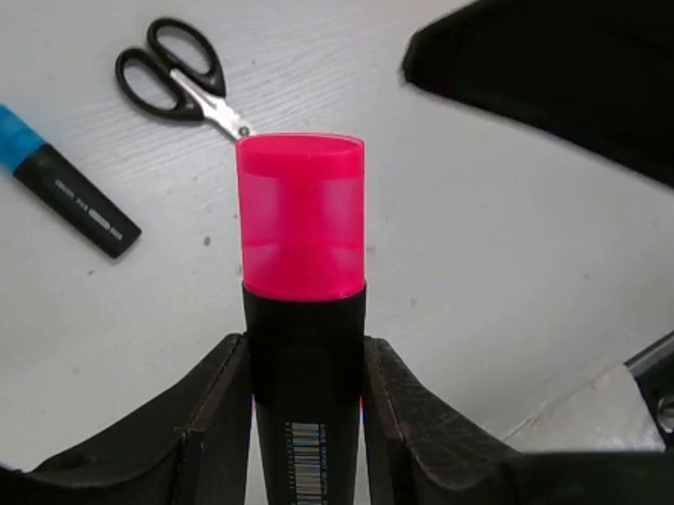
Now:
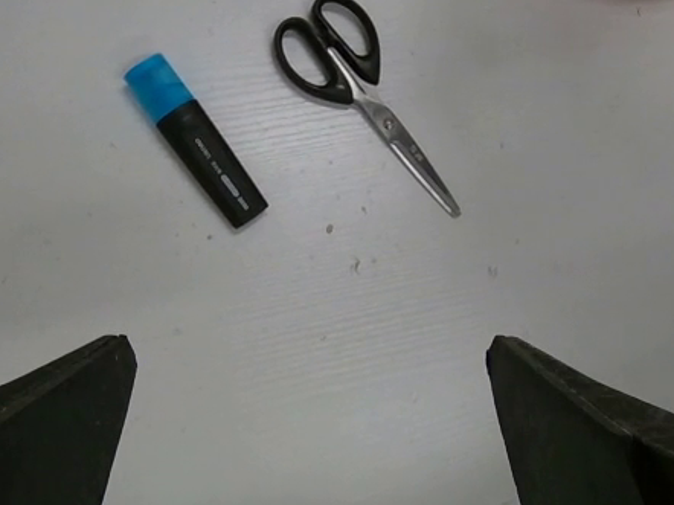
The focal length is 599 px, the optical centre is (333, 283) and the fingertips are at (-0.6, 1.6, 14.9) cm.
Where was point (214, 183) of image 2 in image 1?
[83, 220]
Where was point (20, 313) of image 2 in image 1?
out of view
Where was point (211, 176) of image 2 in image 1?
[78, 213]
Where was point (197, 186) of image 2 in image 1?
[67, 226]
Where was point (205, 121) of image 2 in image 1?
[61, 162]
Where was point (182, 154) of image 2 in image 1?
[45, 198]
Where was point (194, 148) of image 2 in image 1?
[55, 190]
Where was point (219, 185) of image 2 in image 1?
[89, 221]
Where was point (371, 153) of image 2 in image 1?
[232, 162]
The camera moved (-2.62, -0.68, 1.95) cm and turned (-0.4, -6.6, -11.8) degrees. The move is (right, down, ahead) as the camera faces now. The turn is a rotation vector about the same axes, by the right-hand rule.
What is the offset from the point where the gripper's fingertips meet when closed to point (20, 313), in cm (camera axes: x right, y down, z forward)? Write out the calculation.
Same point in image 1: out of view, so can't triangulate
Depth by eye ~ 31.5 cm
Right of the camera = (x - centre x) * depth / focal length = (20 - 333) * 31.5 / 599 = -16.5 cm
Down from the camera = (y - centre y) * depth / focal length = (313 - 283) * 31.5 / 599 = 1.6 cm
Offset = (right, down, depth) - fingertips = (-16.5, 1.6, 31.5) - (-0.6, 1.6, 14.9) = (-15.9, 0.0, 16.6) cm
Between the fingers? no
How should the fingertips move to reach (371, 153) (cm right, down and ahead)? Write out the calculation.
Same point in image 1: (232, 162)
Lens distortion: small
With the camera's turn undone = (232, 162) rotated by (0.4, 6.6, 11.8) degrees = (328, 148)
Disparity in x = 328 - 371 = -43 px
Pixels from centre = 328 - 333 = -5 px
Depth = (focal length * move right - pixels from centre * move ahead) / disparity = (599 * (-2.62) - (-5) * 1.95) / (-43) = (-1569.38 - (-9.75)) / (-43) = -1559.63 / (-43) = 36.3 cm
Right of the camera = (x - centre x) * depth / focal length = (371 - 333) * 36.3 / 599 = 2.3 cm
Down from the camera = (y - centre y) * depth / focal length = (153 - 283) * 36.3 / 599 = -7.9 cm
Offset = (right, down, depth) - fingertips = (2.3, -7.9, 36.3) - (-0.6, 1.6, 14.9) = (2.9, -9.5, 21.4) cm
Between the fingers? no
